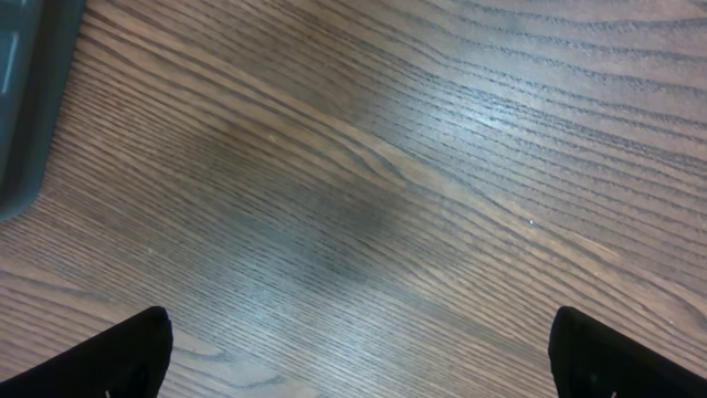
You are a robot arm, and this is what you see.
Prompt: Quick one: depth of the point at <107, 281>, in millimetres? Roughly is fine. Number only.
Response: 216

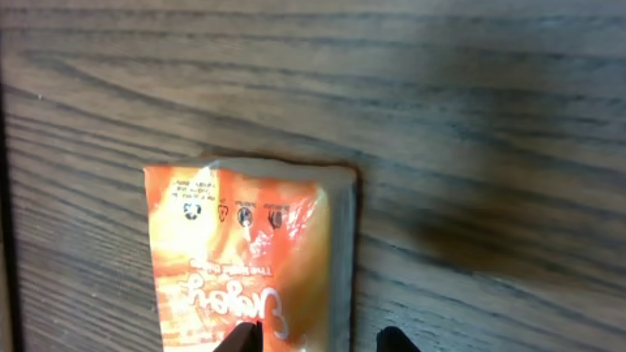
Prompt: Quick one: depth of the point at <566, 90>, in millimetres? Roughly is fine. Number only.
Response: 94

